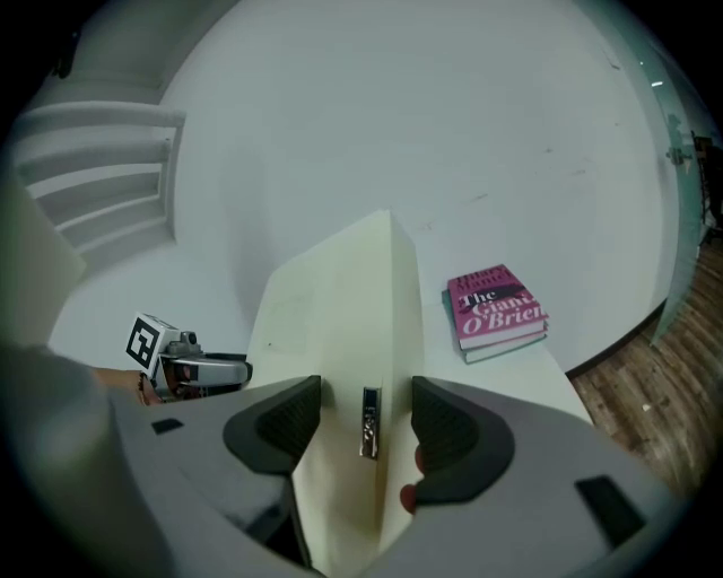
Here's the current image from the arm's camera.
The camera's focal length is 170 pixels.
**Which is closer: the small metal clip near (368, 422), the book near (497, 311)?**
It looks like the small metal clip is nearer.

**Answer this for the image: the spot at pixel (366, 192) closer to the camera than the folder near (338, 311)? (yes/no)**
No.

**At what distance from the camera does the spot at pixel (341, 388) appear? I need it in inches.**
Depth: 3.7 in.

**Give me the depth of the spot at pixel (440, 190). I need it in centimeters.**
It's 37.2 cm away.

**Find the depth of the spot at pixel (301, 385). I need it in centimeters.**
8.0 cm from the camera.

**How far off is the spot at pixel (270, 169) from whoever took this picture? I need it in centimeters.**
It's about 43.2 cm away.

